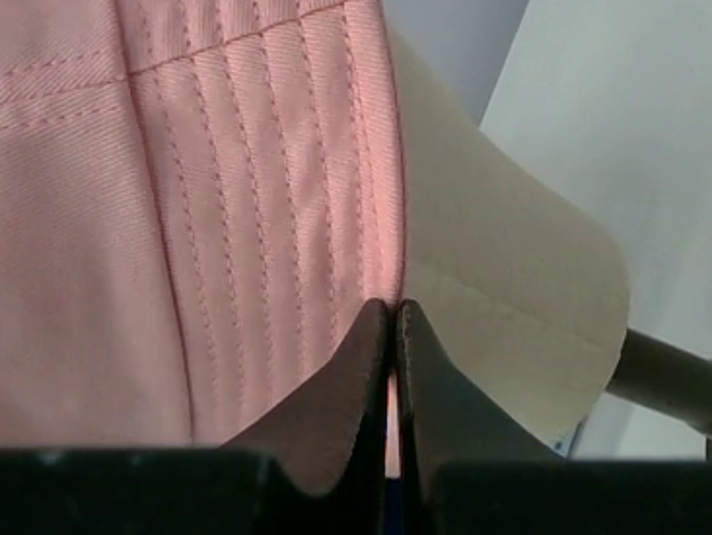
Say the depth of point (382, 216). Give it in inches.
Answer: ~5.5 inches
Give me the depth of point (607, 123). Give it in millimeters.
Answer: ~647 millimeters
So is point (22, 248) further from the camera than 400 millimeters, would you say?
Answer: No
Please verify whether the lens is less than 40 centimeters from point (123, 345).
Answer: Yes
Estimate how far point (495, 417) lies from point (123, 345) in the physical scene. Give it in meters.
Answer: ~0.100 meters
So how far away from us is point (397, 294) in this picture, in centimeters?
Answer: ~13.8 centimeters
